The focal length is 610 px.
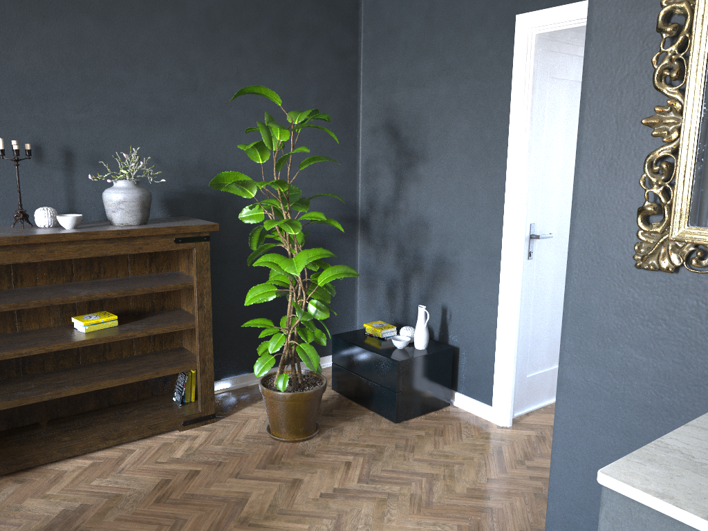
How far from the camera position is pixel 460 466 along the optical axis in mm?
3120

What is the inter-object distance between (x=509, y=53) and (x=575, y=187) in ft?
5.82

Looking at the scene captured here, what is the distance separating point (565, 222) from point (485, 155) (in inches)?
27.1

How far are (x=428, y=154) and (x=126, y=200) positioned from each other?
6.02 ft

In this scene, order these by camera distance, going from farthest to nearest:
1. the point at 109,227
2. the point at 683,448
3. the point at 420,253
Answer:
1. the point at 420,253
2. the point at 109,227
3. the point at 683,448

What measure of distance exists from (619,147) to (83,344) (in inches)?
103

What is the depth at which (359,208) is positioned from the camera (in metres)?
4.50

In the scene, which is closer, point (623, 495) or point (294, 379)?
point (623, 495)

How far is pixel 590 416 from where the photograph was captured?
72.9 inches

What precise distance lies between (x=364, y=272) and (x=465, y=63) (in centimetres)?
166

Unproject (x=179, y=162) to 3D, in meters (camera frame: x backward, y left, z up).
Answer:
(-3.64, 1.04, 0.67)

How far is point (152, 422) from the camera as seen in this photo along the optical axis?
338 cm

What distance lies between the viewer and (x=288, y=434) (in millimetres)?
3348

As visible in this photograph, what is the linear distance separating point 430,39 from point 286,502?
2.78 metres

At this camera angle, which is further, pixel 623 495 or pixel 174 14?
pixel 174 14

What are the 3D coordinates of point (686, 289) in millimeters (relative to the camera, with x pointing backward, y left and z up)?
(-1588, -860, -36)

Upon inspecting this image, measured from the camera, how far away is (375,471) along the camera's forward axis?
3061mm

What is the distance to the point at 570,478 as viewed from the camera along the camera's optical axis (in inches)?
76.1

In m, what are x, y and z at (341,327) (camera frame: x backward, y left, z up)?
(-4.59, 0.09, -0.39)

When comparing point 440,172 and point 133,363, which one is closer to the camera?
point 133,363

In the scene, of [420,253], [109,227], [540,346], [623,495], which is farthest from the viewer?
[420,253]

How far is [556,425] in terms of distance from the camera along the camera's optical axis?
195 cm

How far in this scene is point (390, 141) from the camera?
164 inches
